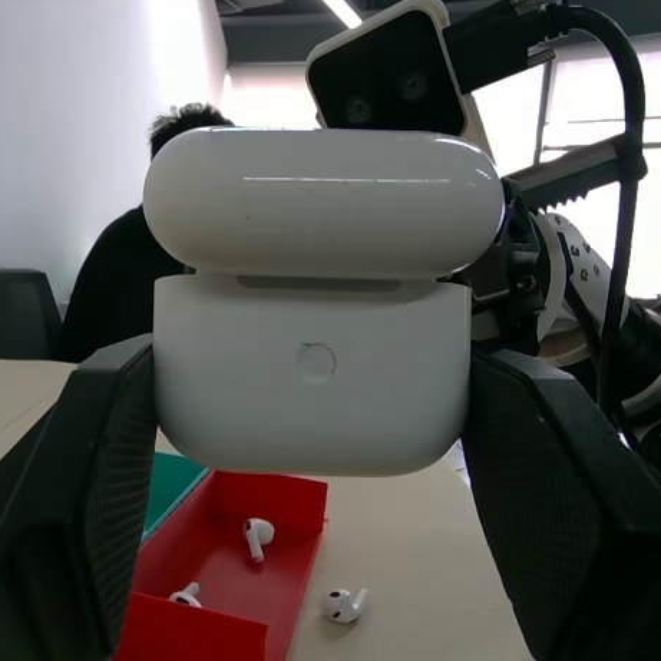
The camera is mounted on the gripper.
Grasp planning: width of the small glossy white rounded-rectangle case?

50 millimeters

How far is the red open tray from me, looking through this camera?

345 millimeters

